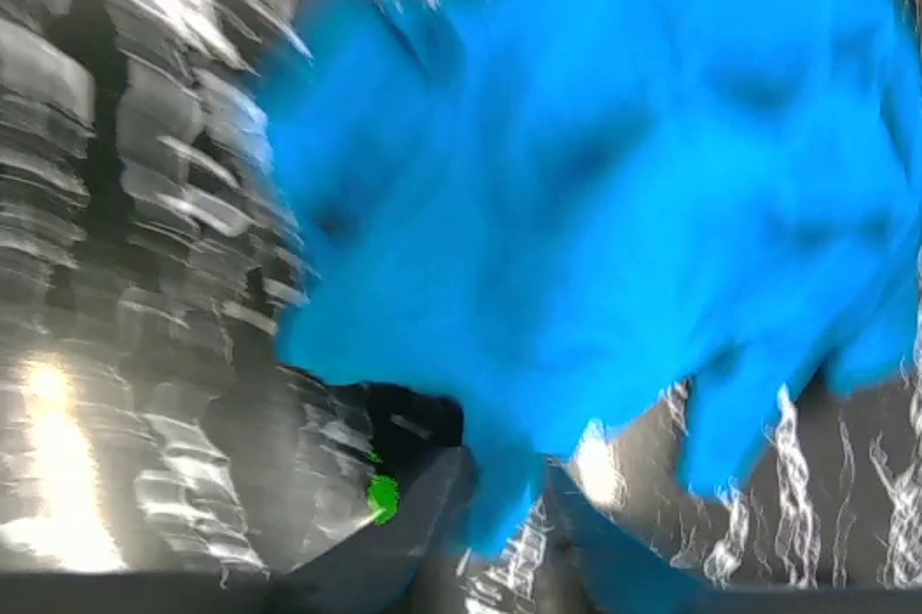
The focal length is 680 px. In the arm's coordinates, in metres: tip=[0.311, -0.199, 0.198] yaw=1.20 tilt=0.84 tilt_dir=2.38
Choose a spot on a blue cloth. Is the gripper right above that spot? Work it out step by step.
Blue cloth: at (477, 173)
Spot straight below the gripper: (349, 382)
Error right in the image ≈ 0.063 m
Error up in the image ≈ 0.101 m
Image right, in the arm's axes = (cos(yaw), sin(yaw)) = (cos(1.20), sin(1.20)) = (0.362, 0.932)
Image up, in the arm's axes = (-sin(yaw), cos(yaw)) = (-0.932, 0.362)
Move = error right × image right + error up × image up = 0.063 × (0.362, 0.932) + 0.101 × (-0.932, 0.362) = (-0.071, 0.095) m
New position = tip + move = (0.311, -0.199) + (-0.071, 0.095) = (0.240, -0.104) m
Length of the move = √((-0.071)² + 0.095²) = 0.119 m
Lined up (within 0.02 m)? 0.119 ≥ 0.02, so no
